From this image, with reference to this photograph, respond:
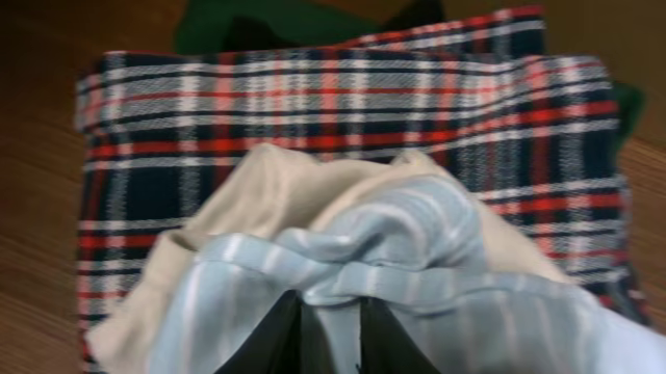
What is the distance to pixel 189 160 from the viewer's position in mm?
122

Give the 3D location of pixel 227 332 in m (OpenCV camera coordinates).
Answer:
(-0.029, 0.039, 0.091)

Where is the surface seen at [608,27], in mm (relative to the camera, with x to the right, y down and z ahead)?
(156, -91, 190)

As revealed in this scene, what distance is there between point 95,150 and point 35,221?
0.126 meters

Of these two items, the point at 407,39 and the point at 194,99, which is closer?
the point at 194,99

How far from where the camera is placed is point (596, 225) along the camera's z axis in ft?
0.415

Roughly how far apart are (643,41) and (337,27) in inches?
6.95

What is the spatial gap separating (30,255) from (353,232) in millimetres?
217

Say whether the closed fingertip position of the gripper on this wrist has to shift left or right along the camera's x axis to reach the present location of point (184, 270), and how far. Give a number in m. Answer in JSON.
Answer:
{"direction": "left", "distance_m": 0.044}

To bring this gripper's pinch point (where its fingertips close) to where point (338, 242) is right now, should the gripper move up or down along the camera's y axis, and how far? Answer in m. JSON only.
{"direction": "up", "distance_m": 0.018}

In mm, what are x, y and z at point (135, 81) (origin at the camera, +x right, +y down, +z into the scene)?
(-72, -39, 121)

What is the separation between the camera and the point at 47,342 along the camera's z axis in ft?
0.614

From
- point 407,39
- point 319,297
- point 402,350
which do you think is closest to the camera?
point 402,350

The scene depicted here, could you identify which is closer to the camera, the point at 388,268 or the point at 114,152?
the point at 388,268

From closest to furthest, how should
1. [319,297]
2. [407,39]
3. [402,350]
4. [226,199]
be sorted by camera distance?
1. [402,350]
2. [319,297]
3. [226,199]
4. [407,39]

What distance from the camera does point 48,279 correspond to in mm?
197

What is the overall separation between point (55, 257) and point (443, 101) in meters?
0.235

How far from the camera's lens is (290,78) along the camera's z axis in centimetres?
12.9

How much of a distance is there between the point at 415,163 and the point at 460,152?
2.5cm

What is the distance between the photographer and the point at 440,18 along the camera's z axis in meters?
0.170

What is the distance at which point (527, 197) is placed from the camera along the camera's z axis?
0.430 ft

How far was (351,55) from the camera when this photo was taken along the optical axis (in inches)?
5.28

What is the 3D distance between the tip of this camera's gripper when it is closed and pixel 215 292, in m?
0.032

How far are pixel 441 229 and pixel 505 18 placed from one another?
11.1cm

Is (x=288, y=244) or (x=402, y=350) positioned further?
(x=288, y=244)

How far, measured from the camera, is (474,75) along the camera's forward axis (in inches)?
5.65

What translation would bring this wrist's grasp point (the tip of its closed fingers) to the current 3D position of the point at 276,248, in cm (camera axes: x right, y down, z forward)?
(-1.5, -1.7, 0.0)
